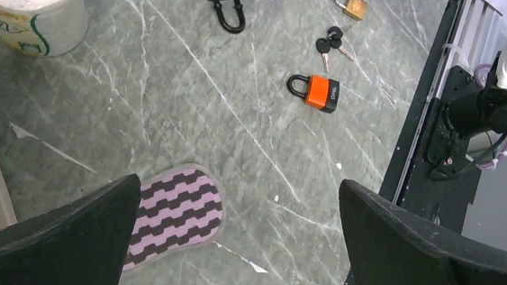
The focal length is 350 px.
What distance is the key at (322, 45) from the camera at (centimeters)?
52.5 cm
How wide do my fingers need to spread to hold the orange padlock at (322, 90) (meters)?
0.042 m
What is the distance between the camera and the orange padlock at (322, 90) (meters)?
0.483 m
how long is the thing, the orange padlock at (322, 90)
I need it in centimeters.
7.3 cm
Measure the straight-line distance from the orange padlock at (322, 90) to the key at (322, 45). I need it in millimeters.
85 mm
